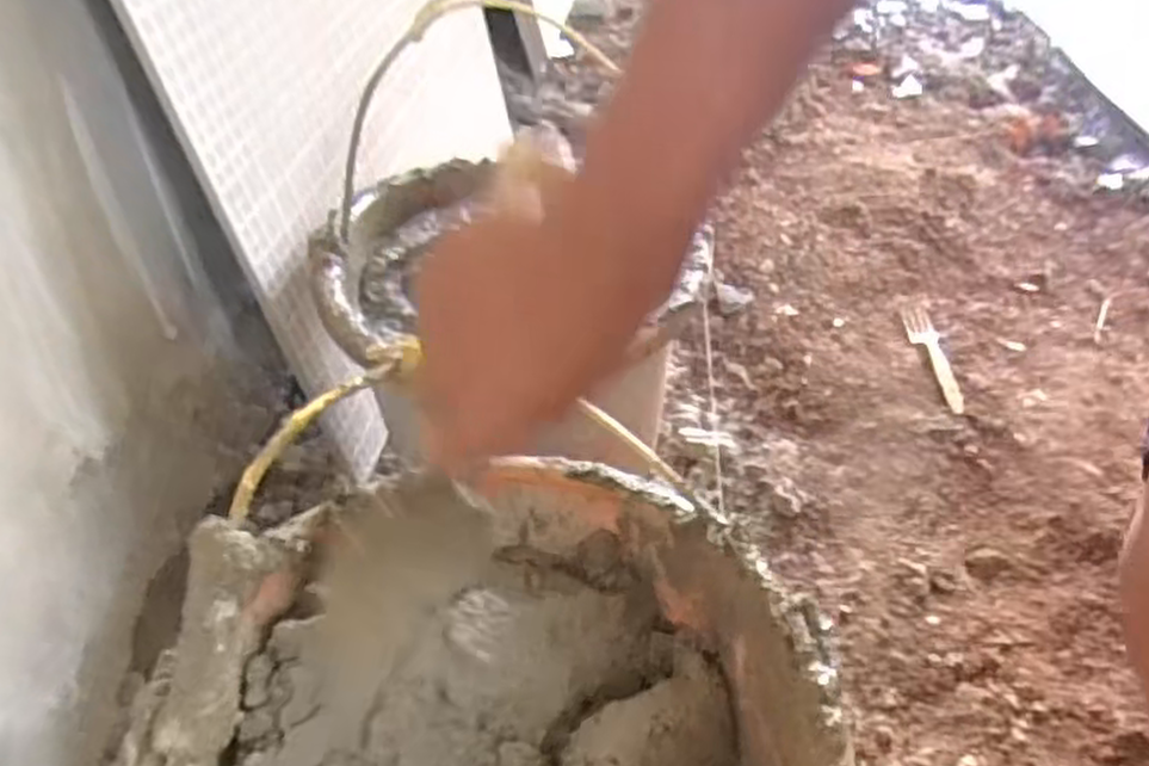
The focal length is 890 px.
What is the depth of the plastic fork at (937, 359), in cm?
85.1
